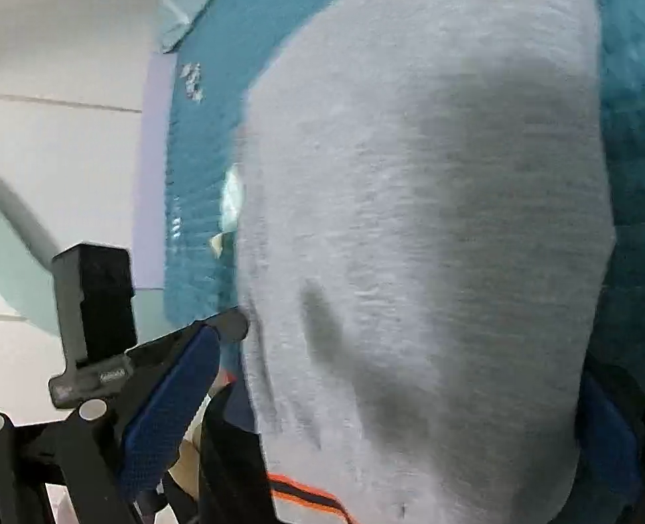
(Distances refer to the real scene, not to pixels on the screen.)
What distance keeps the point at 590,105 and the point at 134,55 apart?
2.740 ft

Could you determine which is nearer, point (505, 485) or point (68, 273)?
point (505, 485)

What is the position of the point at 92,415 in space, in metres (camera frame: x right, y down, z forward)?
(-0.050, 0.034, 0.073)

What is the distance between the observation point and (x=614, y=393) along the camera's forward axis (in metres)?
0.07

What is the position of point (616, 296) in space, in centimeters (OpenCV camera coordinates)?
(8.3, 1.2, 9.6)

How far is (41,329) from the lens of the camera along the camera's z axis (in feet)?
1.92

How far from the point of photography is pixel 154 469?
77mm

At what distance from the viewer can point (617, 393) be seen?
71 mm

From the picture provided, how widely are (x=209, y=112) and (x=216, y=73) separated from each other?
0.05 m

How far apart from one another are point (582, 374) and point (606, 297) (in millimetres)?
30

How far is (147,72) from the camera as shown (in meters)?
0.69

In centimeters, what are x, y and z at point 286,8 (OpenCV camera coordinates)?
(-3.8, -21.7, 30.6)

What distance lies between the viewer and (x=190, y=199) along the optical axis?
0.56m

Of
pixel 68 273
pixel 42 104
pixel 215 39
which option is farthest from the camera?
pixel 42 104

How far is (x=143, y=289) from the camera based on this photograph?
0.70 metres

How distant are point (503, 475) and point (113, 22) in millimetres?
906

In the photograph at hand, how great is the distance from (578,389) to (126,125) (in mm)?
802

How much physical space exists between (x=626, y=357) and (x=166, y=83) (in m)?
0.82

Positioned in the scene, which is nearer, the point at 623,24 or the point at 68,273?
the point at 623,24

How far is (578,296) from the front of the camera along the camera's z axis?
0.08m

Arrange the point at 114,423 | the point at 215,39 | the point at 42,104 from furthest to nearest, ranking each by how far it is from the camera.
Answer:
the point at 42,104
the point at 215,39
the point at 114,423

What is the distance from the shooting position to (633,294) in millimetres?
90

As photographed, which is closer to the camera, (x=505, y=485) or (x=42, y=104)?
(x=505, y=485)
